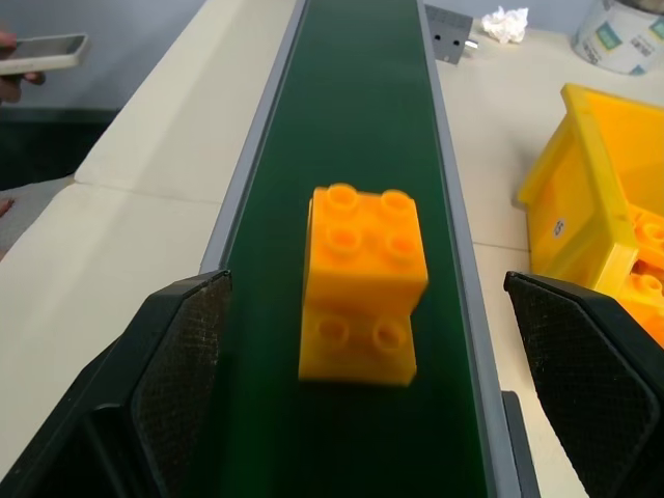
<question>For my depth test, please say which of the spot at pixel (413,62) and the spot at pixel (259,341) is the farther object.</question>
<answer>The spot at pixel (413,62).</answer>
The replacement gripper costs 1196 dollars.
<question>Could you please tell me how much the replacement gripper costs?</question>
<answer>1196 dollars</answer>
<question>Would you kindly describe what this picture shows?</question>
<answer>Orange studded toy bricks sit on a dark green belt between two black gripper fingers, with a yellow bin of more bricks on the right and a hand holding a phone-like device at the upper left.</answer>
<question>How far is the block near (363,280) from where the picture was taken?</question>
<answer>Around 9.8 cm.</answer>
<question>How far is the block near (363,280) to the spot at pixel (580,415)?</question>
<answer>Around 5.0 cm.</answer>
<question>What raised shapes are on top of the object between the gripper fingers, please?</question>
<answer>Round studs</answer>
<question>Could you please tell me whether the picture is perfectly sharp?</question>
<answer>No, it looks somewhat soft and blurry, including around the object in the middle.</answer>
